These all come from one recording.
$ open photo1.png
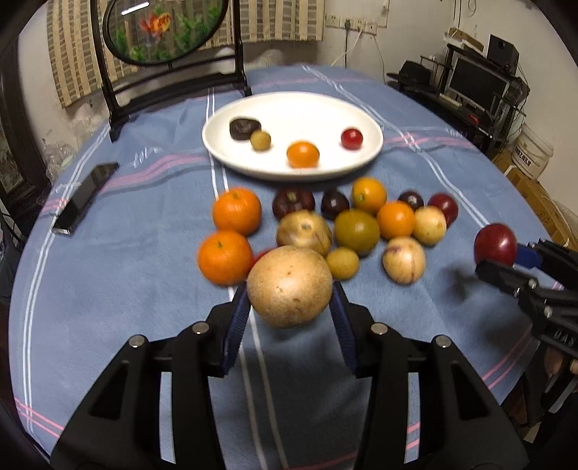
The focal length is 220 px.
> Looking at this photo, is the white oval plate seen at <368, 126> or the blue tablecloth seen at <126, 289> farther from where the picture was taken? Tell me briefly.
The white oval plate.
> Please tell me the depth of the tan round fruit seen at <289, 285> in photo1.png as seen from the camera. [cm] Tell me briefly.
About 10.0 cm from the camera.
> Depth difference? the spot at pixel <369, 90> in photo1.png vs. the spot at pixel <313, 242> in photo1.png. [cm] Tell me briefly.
My estimate is 29.5 cm.
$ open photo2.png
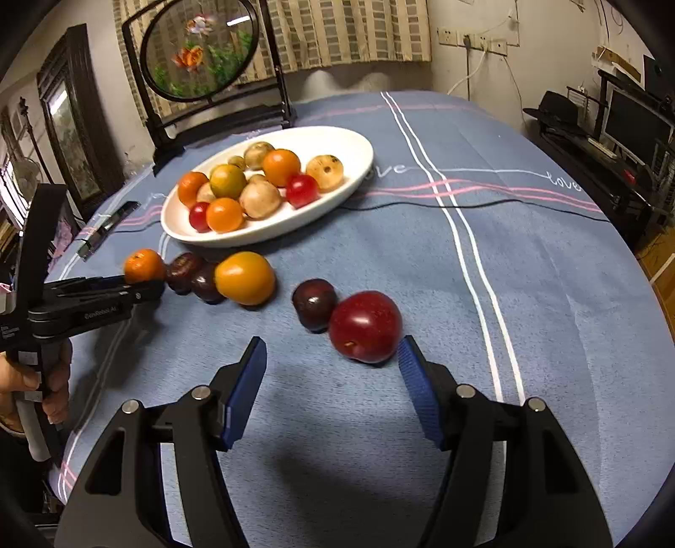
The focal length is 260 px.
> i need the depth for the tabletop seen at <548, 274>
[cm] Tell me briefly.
Roughly 14.9 cm from the viewpoint.
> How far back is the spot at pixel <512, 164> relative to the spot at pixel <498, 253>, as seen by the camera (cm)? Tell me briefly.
By about 7.5 cm.
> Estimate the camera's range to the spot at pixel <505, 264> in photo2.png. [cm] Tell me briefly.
Maybe 16.5 cm.
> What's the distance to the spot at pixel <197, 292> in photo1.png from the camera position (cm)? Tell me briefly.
That's 16.9 cm.
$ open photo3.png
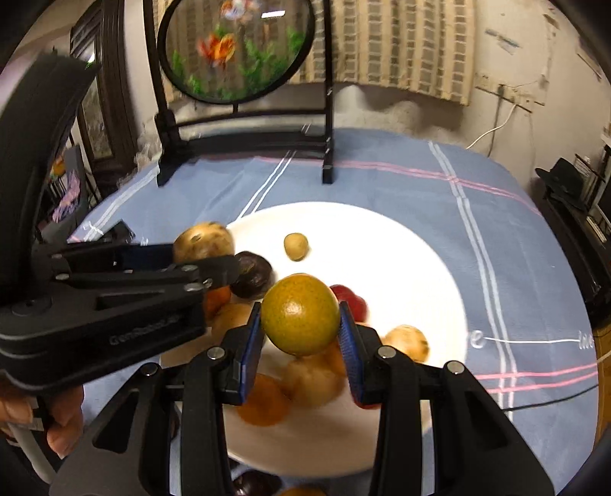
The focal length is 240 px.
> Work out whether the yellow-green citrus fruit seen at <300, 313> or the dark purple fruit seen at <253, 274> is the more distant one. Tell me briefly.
My answer is the dark purple fruit.
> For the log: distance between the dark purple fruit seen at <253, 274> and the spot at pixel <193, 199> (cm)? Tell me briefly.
It comes to 21.6 cm.
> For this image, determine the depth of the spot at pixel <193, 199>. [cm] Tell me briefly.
The camera is 34.1 cm from the spot at pixel <193, 199>.
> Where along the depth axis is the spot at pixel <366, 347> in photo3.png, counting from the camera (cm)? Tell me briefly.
Estimated at 8.2 cm.
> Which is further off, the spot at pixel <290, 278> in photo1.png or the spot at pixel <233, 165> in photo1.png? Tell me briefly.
the spot at pixel <233, 165> in photo1.png
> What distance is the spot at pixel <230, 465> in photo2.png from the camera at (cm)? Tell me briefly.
That's 10.5 cm.
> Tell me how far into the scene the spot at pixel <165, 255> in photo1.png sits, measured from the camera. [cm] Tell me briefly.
Close to 18.9 cm.
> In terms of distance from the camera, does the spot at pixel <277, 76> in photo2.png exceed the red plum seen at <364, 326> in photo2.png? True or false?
True.
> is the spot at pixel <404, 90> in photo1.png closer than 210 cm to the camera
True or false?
True.
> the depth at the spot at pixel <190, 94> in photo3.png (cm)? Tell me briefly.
The camera is 34.0 cm from the spot at pixel <190, 94> in photo3.png.
